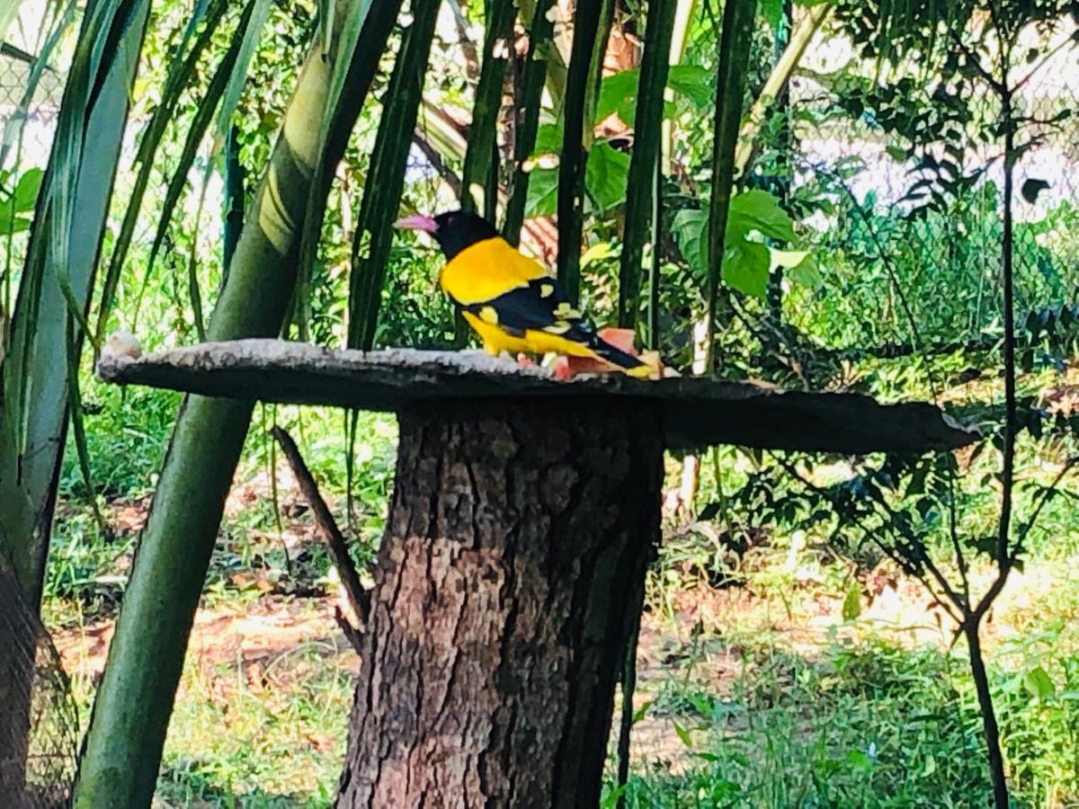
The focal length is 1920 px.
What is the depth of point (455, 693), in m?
1.63
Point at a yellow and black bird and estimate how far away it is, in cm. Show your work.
Pixel: (512, 295)
Edge pixels: (405, 217), (644, 377)
Size in pixels = √((644 − 405)² + (377 − 217)²) = 288 px
Real size ≈ 23.7 cm
Depth = focal length × real size ÷ size in pixels = 1920 × 23.7 ÷ 288 = 158.0 cm
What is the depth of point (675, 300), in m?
2.89
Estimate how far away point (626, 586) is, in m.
1.66
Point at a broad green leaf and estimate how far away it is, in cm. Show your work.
Pixel: (743, 248)
Edge pixels: (673, 227), (811, 257)
Size in pixels = √((811 − 673)² + (257 − 227)²) = 141 px
Real size ≈ 16.3 cm
Depth = focal length × real size ÷ size in pixels = 1920 × 16.3 ÷ 141 = 222.0 cm
